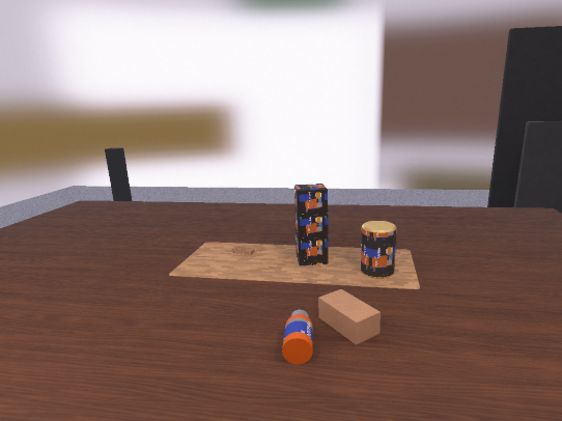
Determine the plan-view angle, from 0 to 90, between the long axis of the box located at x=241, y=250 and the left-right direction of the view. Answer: 25 degrees
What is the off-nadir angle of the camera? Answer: 74 degrees
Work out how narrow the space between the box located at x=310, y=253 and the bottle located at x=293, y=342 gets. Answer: 0.254 m
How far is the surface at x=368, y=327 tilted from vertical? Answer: 0 degrees
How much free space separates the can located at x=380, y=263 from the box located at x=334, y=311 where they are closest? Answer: 0.142 m
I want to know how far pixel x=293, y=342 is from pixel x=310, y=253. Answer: 0.349 m
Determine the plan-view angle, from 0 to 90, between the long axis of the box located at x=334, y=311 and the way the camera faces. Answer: 30 degrees
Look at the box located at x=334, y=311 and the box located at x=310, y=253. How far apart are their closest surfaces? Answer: 0.200 m
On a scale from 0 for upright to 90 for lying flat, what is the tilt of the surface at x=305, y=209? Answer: 0 degrees
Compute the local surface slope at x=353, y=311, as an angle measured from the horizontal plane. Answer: 1 degree
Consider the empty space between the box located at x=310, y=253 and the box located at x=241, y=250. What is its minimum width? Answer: 0.112 m
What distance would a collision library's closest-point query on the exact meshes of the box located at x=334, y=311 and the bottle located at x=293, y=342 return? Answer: 0.034 m
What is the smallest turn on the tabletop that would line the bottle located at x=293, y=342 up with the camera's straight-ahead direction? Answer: 6 degrees
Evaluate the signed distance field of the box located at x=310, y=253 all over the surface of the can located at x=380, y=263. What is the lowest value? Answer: 0.080 m
